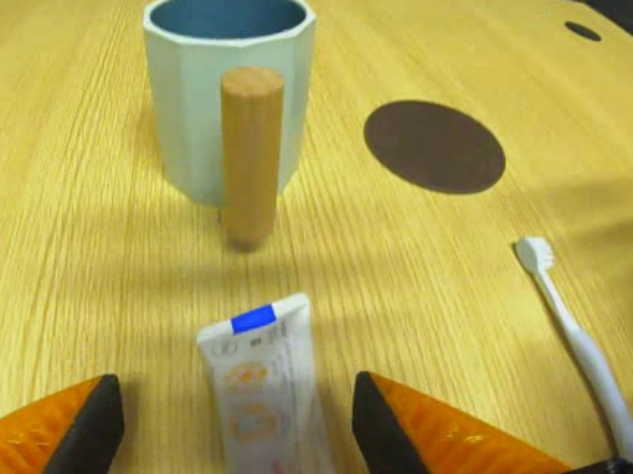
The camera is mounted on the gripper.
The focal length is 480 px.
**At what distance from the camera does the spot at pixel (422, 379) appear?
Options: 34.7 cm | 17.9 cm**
17.9 cm

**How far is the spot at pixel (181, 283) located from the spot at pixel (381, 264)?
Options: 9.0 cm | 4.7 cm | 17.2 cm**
9.0 cm

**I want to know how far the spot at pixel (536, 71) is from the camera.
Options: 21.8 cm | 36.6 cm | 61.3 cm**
36.6 cm

